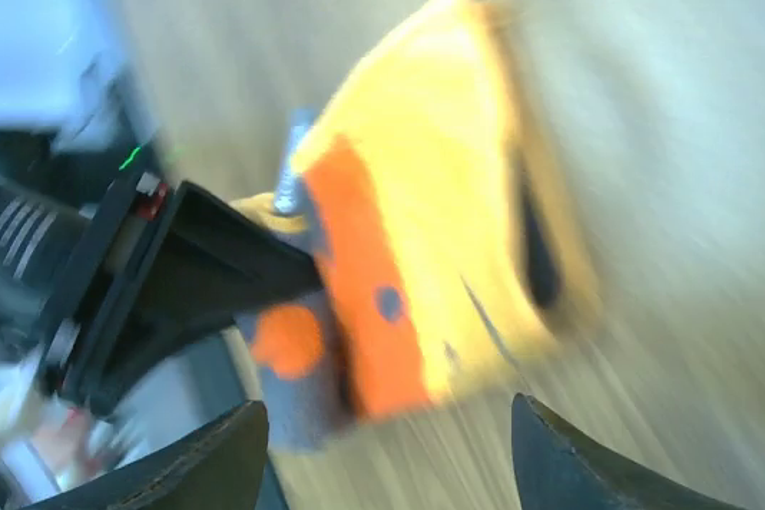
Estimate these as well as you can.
the orange remainder at pixel x=355, y=264 lateral offset from jaws	1.9 cm to the left
forward gap from the gripper tips along the gripper's axis to the orange remainder at pixel x=355, y=264	11.6 cm
